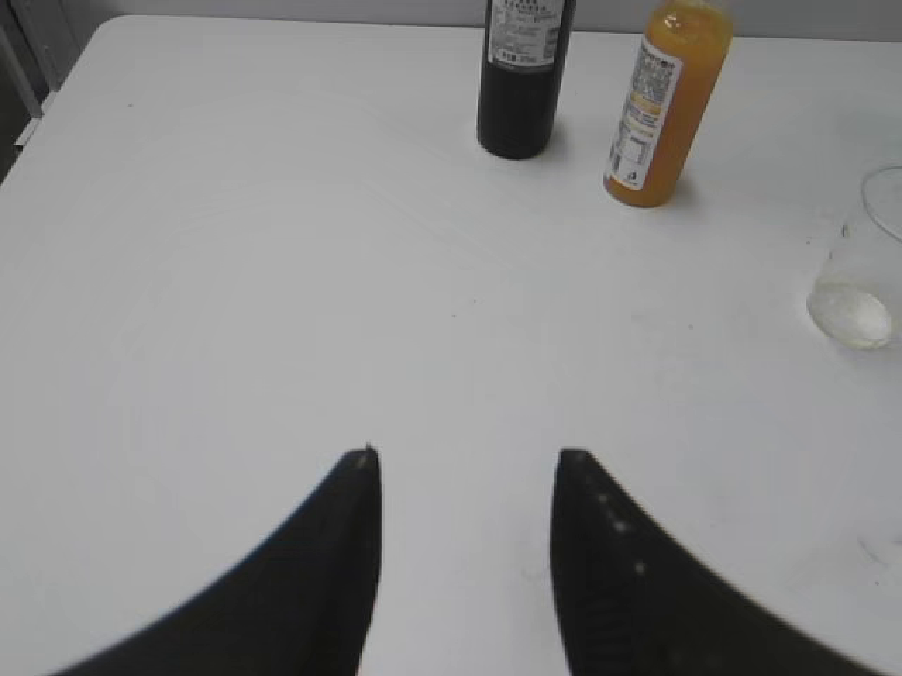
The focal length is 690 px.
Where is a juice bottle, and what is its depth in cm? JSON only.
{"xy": [687, 35], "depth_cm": 41.9}
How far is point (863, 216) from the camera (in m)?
0.40
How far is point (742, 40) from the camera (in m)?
0.69
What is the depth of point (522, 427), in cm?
39.4
